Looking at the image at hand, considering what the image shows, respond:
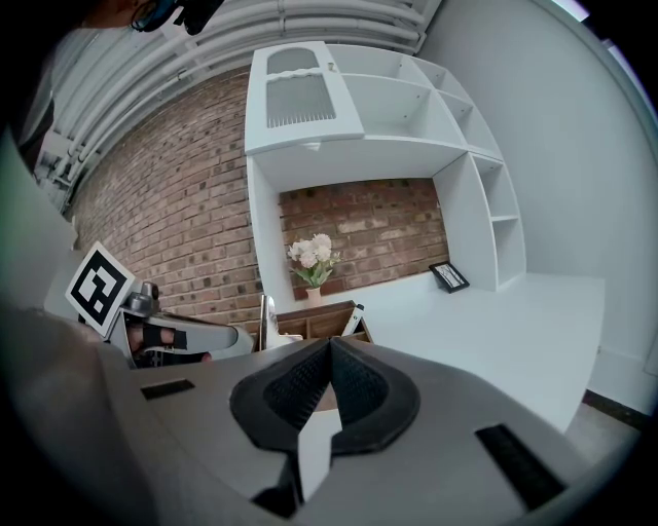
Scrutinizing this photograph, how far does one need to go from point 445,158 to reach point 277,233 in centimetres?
68.2

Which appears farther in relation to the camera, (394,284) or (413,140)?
(394,284)

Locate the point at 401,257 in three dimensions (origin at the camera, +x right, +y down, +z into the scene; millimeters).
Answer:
(326, -21, 673)

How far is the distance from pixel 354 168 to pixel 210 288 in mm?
794

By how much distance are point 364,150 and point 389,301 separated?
53.8cm

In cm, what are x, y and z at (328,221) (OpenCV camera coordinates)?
(-0.8, -17.3, 64.9)

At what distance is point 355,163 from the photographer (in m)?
0.460

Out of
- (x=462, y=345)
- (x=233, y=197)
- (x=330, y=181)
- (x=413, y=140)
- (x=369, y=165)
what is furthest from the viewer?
(x=233, y=197)

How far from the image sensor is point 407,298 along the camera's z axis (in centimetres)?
58.9

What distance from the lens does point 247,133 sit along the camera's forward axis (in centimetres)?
30.3

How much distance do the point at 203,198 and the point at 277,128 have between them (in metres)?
0.571

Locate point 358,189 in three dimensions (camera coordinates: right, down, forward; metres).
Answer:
(0.126, -0.326, 0.655)

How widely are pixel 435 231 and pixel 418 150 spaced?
43.0cm

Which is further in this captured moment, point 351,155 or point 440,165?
point 440,165

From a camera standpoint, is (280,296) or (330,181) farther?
(330,181)

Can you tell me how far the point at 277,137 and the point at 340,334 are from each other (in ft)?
1.537

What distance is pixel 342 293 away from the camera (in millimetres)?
578

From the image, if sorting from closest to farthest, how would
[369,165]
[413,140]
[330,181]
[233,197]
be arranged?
[413,140] < [369,165] < [330,181] < [233,197]

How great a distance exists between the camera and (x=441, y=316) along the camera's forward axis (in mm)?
385

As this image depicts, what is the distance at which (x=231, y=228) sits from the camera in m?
0.618

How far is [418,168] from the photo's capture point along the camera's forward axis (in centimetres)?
52.3

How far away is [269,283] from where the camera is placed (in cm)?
34.2

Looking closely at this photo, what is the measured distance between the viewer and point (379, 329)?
0.422 metres
